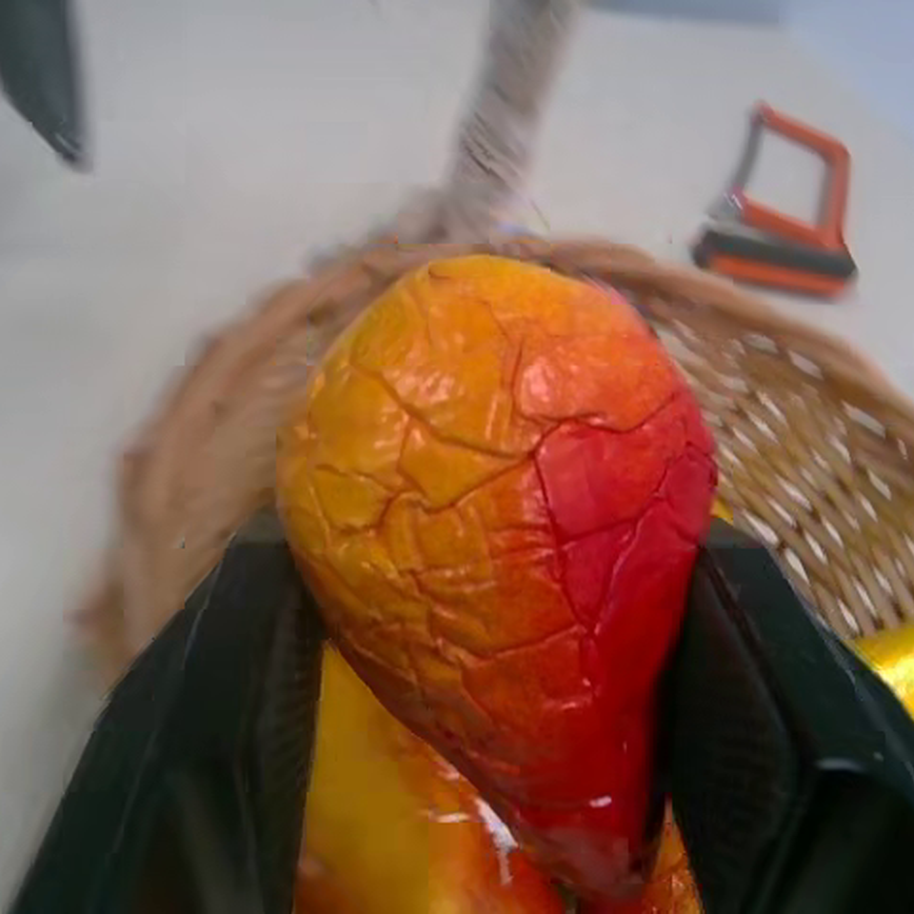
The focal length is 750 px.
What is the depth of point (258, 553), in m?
0.076
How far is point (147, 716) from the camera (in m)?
0.062
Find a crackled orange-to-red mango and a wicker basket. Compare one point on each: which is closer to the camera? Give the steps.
Crackled orange-to-red mango: at (497, 475), depth ≈ 6.6 cm
Wicker basket: at (892, 528), depth ≈ 19.4 cm
Comparison: 6.6 < 19.4
Answer: crackled orange-to-red mango
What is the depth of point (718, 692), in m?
0.066
